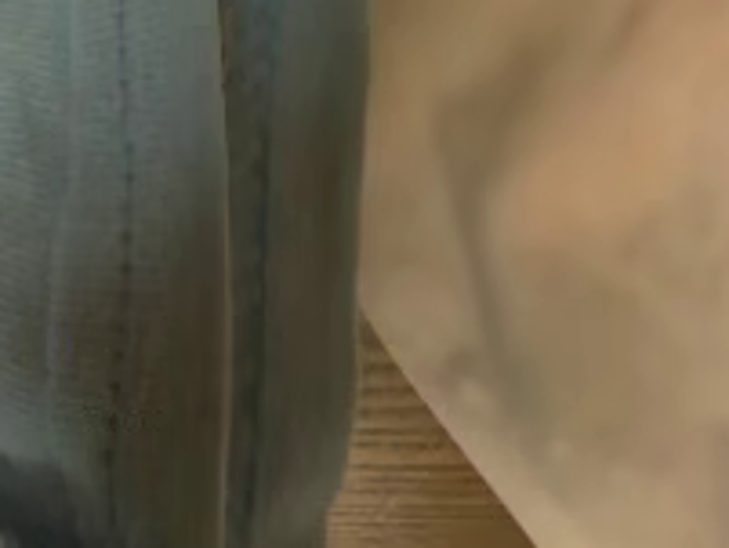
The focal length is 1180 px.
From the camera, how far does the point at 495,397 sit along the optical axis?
0.632ft

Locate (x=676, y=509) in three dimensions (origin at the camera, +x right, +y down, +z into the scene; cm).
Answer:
(4.6, 3.6, 19.0)

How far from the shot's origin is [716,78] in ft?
0.616

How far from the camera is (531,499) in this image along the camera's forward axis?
0.659 feet

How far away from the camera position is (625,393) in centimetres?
18.6

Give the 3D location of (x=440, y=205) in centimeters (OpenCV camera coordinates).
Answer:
(1.1, -1.1, 19.4)

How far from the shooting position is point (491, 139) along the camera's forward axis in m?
0.193

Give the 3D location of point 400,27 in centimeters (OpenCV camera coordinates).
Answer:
(0.5, -3.8, 18.7)

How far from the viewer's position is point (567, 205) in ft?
0.614

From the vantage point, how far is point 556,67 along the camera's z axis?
0.191m

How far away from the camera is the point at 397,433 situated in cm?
21.9

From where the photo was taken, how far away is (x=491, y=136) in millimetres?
193
